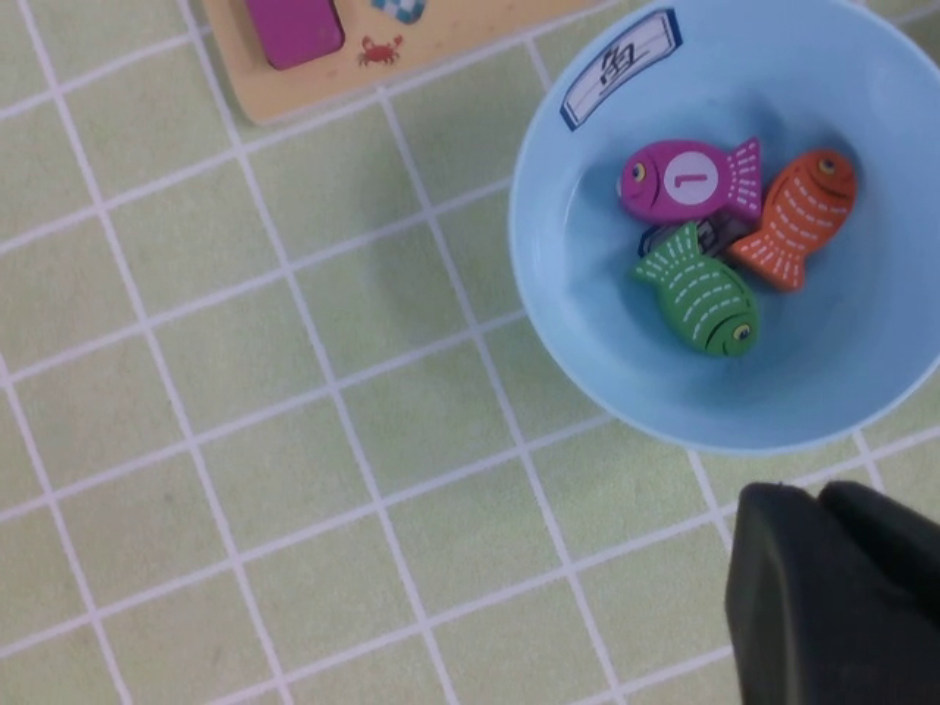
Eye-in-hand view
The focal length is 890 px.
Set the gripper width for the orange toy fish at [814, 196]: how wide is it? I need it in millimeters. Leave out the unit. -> 21
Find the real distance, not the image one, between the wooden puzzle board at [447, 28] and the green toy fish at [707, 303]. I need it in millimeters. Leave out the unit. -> 113
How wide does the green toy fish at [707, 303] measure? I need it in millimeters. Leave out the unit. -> 23
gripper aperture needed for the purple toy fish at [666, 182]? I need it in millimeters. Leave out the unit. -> 22
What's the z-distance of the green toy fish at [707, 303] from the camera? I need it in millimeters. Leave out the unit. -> 253
